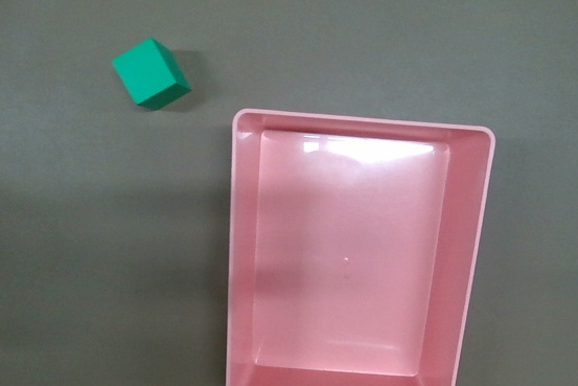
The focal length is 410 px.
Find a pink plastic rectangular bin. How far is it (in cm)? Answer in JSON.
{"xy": [359, 211], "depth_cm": 48.3}
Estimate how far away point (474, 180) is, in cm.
40.4
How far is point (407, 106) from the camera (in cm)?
45.5
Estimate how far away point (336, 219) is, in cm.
48.5
